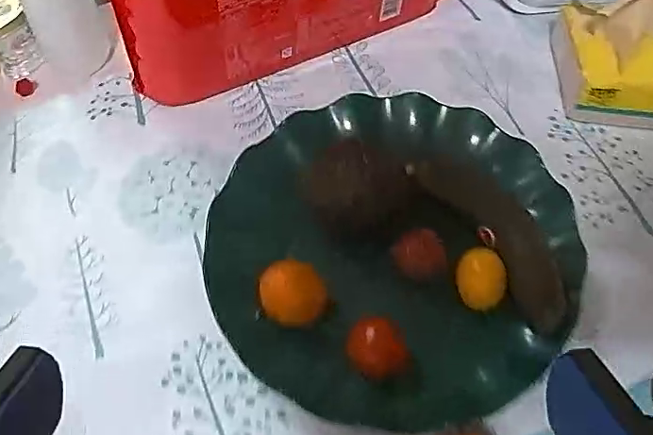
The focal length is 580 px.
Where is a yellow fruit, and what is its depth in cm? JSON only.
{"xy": [480, 276], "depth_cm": 33.0}
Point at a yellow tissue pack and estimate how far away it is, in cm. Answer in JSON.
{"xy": [641, 59], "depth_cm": 39.0}
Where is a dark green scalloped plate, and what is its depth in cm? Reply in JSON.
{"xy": [262, 226], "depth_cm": 38.2}
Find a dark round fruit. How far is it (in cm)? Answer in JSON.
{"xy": [358, 182], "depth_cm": 34.1}
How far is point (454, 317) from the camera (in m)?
0.34
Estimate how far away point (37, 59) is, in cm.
49.8
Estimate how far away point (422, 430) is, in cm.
28.6
